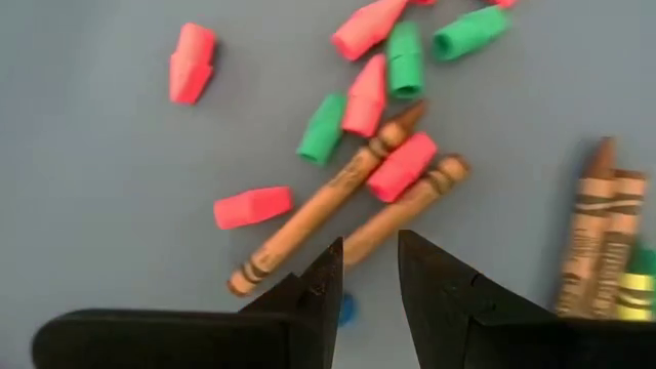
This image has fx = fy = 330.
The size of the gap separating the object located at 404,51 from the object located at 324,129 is 0.014 m.
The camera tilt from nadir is 9 deg.
